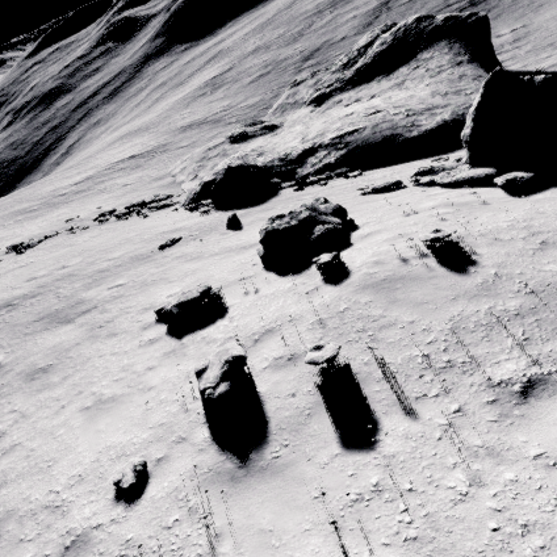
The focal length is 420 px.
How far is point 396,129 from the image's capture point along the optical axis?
23683 millimetres

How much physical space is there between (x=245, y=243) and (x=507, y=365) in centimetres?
954

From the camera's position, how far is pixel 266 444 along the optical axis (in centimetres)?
517

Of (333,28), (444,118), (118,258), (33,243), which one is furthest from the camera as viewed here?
(333,28)

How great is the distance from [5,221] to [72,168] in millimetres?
20125

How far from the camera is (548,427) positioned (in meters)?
4.14

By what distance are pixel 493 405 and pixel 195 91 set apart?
81.3m

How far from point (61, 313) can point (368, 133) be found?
18.3m

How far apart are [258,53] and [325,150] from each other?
200 feet

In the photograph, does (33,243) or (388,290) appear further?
(33,243)

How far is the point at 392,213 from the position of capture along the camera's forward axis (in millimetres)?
11451

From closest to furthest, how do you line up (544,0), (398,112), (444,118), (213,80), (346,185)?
(346,185) → (444,118) → (398,112) → (544,0) → (213,80)

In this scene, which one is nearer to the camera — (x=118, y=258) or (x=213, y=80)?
(x=118, y=258)

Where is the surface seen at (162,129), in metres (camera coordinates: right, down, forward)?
(-16.27, -20.25, 60.33)

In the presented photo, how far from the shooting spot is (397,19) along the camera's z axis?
57579mm

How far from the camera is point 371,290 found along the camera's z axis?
736 cm

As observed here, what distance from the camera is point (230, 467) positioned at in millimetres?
5012

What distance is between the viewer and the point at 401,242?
8772 mm

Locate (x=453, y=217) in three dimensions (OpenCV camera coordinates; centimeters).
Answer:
(379, -127, 959)

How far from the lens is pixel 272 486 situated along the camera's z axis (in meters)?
4.59

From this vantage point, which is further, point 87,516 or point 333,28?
point 333,28

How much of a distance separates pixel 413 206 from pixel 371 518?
898cm

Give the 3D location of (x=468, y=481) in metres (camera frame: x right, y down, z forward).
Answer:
(1.78, 1.92, 3.85)
